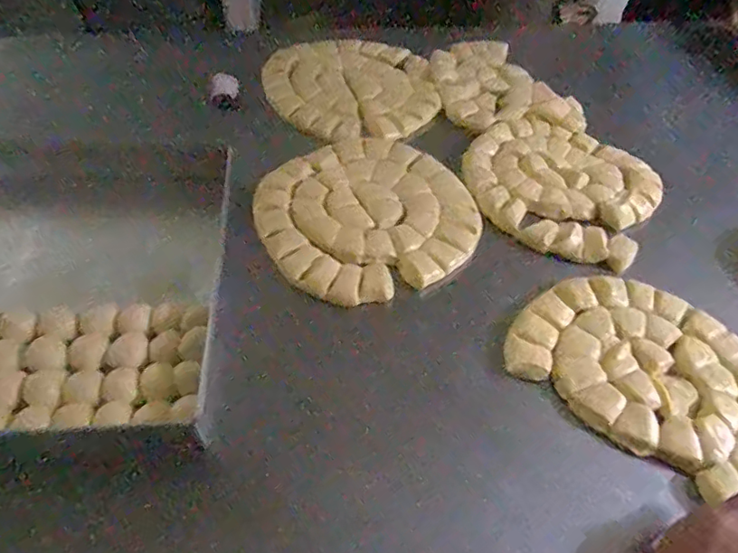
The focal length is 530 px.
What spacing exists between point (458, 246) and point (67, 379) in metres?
0.480

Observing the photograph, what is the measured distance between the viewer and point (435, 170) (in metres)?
0.784

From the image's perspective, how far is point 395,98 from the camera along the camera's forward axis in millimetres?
894

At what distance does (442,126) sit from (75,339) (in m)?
0.622

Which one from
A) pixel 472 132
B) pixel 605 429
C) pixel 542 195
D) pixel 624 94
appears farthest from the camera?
pixel 624 94

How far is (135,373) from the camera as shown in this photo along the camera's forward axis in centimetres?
55.7

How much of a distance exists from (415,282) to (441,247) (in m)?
0.063

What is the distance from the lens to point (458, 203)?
742 mm

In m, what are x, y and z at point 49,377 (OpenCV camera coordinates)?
(-0.333, 0.105, 0.552)

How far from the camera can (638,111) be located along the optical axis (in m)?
1.007

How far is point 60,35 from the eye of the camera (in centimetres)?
62.1

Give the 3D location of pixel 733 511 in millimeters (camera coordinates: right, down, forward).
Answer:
(322, 208, 468)

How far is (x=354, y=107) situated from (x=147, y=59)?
1.049 ft

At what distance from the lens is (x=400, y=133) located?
2.818 feet

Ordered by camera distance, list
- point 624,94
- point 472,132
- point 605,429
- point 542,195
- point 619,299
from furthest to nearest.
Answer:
point 624,94
point 472,132
point 542,195
point 619,299
point 605,429

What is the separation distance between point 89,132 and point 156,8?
20.1 centimetres

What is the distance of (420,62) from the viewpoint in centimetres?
97.8

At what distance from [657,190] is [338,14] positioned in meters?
0.623

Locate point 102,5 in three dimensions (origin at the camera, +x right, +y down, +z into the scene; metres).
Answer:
(-0.320, -0.326, 0.637)

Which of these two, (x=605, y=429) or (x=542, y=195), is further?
(x=542, y=195)

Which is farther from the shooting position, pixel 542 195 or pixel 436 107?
pixel 436 107

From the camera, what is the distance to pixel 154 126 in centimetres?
82.6

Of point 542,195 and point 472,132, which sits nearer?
point 542,195
